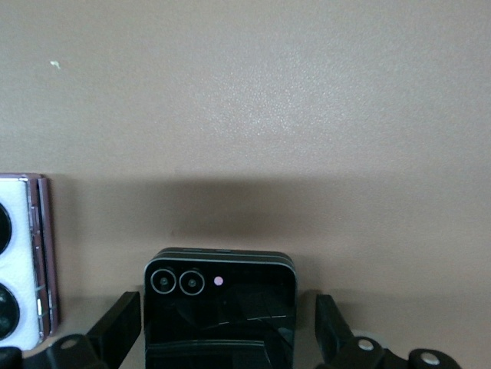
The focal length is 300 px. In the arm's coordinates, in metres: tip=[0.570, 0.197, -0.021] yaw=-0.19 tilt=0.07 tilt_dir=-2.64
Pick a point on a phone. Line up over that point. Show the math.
Phone: at (220, 307)
Going straight down, the gripper lands at: (229, 300)
Offset right in the picture: about 0.000 m
Offset up in the picture: about 0.011 m, ignoring height (the point only appears below the landing spot because of the viewpoint)
Picture right, in the arm's axes = (cos(yaw), sin(yaw)) = (cos(-0.19), sin(-0.19)) = (0.982, -0.189)
Picture up, in the arm's axes = (-sin(yaw), cos(yaw)) = (0.189, 0.982)
Move = offset right * picture right + offset up * picture up = 0.000 * (0.982, -0.189) + 0.011 * (0.189, 0.982) = (0.002, 0.011) m
Target = tip + move = (0.570, 0.197) + (0.002, 0.011) = (0.572, 0.208) m
Length of the move = sqrt(0.002^2 + 0.011^2) = 0.011 m
Lined up before the move (within 0.02 m)? 0.011 < 0.02, so yes
